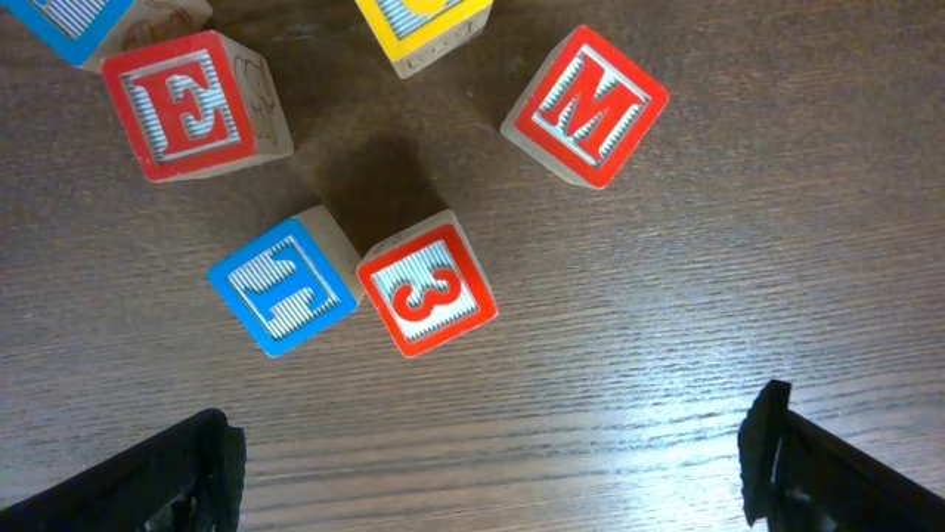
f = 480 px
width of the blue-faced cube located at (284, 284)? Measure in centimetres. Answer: 4 centimetres, roughly.
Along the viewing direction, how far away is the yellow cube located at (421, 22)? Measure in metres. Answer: The camera is 0.12 metres from the yellow cube located at (421, 22).
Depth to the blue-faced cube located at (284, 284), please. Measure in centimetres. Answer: 13 centimetres.
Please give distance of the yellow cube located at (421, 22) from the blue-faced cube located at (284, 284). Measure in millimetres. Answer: I'd say 76 millimetres.
